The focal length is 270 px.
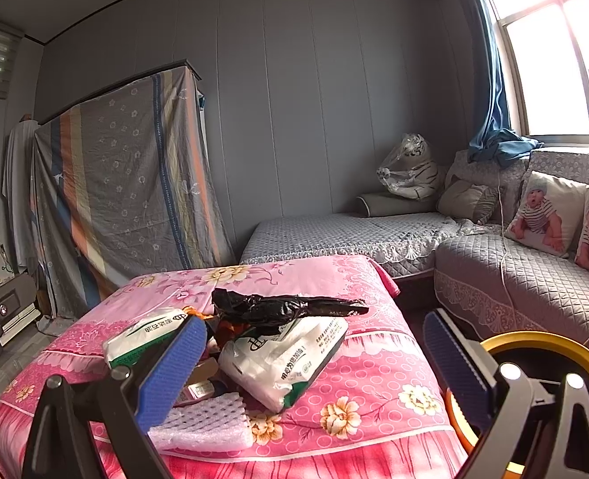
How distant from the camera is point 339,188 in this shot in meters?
2.11

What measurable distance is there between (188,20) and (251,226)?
1968 millimetres

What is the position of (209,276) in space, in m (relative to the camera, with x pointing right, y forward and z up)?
(-0.229, 0.701, -0.097)

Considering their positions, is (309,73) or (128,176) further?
(309,73)

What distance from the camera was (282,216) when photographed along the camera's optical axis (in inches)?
84.15

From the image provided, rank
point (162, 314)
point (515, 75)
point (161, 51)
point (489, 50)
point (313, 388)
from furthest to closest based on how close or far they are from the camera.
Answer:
point (161, 51), point (515, 75), point (489, 50), point (162, 314), point (313, 388)

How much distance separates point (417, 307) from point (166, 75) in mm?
2010

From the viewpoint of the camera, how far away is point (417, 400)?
0.759ft

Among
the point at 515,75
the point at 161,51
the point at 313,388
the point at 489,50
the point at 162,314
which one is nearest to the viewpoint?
the point at 313,388

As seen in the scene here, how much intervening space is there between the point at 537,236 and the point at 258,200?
186.5 centimetres

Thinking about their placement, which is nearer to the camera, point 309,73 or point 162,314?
point 162,314

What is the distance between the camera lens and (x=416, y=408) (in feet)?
0.72

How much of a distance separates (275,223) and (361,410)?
5.762ft

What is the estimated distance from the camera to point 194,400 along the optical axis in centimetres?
22.6

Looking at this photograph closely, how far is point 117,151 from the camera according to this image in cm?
143.2

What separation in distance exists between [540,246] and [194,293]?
1.31 m

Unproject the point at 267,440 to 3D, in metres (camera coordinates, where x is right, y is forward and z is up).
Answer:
(-0.031, 0.211, -0.195)

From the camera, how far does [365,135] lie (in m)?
2.02

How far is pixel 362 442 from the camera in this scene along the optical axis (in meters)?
0.19

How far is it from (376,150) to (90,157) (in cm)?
218.0

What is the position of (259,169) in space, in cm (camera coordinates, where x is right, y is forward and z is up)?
(-27.3, 204.0, 53.4)

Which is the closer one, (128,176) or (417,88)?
(128,176)

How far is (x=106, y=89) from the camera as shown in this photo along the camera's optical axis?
4.465 feet
